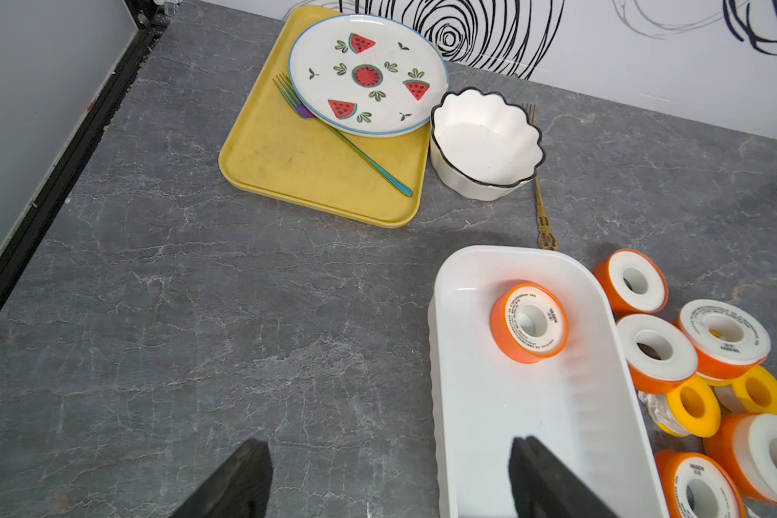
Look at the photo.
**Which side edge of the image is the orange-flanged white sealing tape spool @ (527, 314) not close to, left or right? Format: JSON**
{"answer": "left"}

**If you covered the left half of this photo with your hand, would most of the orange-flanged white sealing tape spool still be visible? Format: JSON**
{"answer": "yes"}

